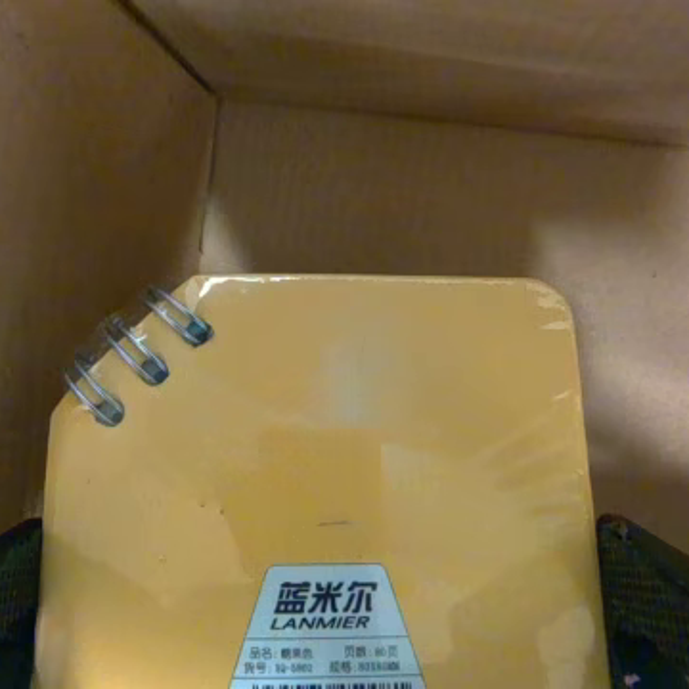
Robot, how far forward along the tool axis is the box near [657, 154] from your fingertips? 8.9 cm
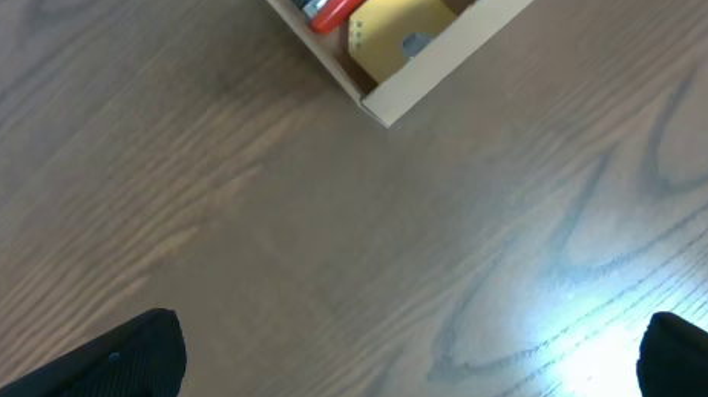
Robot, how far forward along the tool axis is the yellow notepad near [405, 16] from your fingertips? 33.0 cm
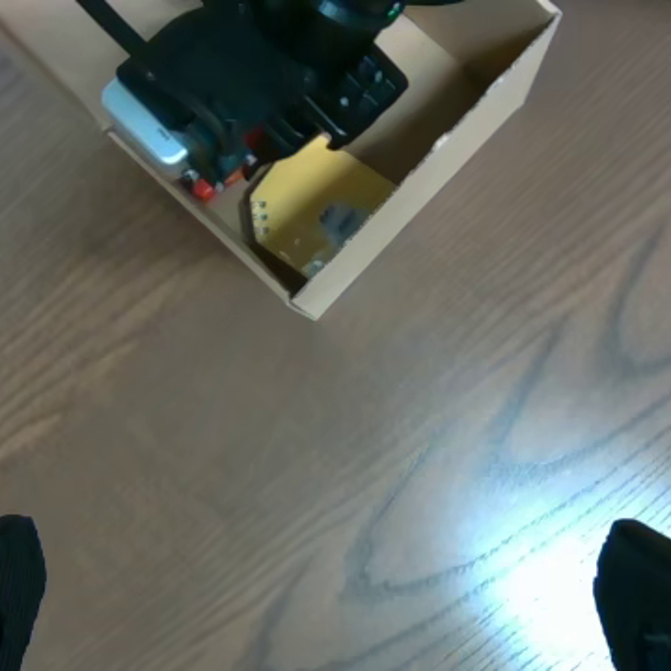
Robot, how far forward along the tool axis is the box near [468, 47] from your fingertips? 34.5 cm
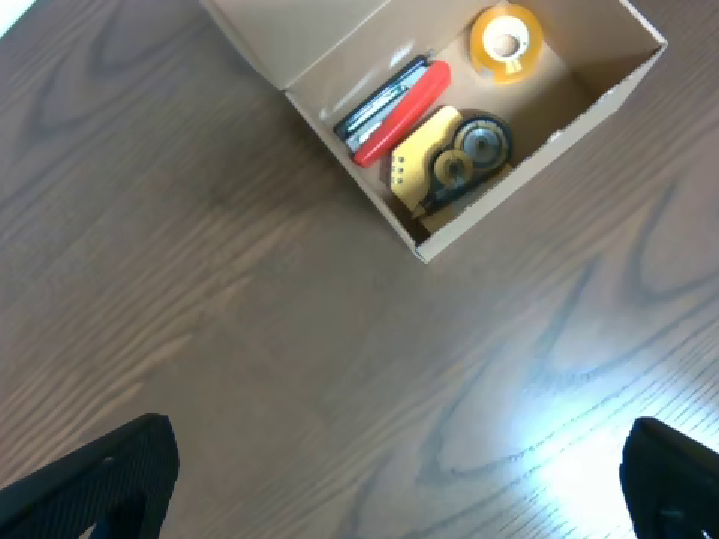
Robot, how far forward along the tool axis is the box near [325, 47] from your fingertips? 26.8 cm
